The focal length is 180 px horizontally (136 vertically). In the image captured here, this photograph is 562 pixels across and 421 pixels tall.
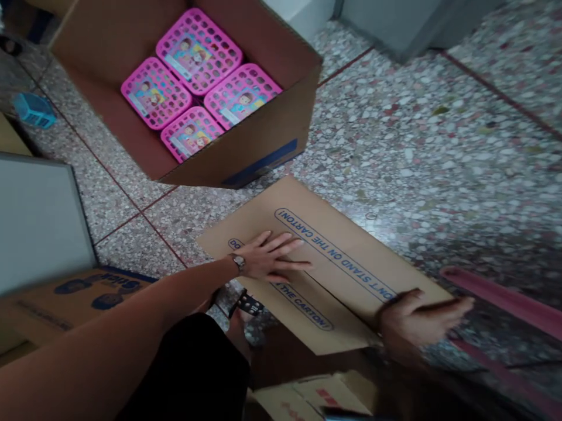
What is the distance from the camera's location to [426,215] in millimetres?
685

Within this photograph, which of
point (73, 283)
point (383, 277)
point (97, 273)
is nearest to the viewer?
point (383, 277)

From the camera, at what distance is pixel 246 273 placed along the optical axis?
0.39m

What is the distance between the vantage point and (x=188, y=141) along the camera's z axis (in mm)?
383

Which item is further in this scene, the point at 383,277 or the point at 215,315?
the point at 215,315

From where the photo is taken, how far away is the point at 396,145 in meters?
0.66

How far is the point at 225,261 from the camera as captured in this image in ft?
1.10

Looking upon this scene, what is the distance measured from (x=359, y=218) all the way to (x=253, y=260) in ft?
1.45

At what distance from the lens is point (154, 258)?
79.5 centimetres

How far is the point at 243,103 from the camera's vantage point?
0.36 meters

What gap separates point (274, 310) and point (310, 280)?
0.13 metres

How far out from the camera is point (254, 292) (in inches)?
16.73

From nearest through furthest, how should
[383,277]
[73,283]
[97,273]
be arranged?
[383,277]
[73,283]
[97,273]

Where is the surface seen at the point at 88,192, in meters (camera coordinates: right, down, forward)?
(-1.034, -0.134, 0.759)

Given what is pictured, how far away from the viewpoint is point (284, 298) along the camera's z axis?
0.42 metres

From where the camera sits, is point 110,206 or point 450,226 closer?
point 450,226

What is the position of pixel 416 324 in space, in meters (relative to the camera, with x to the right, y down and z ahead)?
(0.209, 0.247, 0.376)

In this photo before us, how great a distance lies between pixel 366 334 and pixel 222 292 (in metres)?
0.57

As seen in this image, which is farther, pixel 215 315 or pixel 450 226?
pixel 215 315

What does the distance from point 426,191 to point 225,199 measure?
0.62m

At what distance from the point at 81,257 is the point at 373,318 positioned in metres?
1.25

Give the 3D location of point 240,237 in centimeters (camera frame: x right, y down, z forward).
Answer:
(-9.3, 8.2, 40.7)

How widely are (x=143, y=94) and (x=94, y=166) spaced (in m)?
0.73
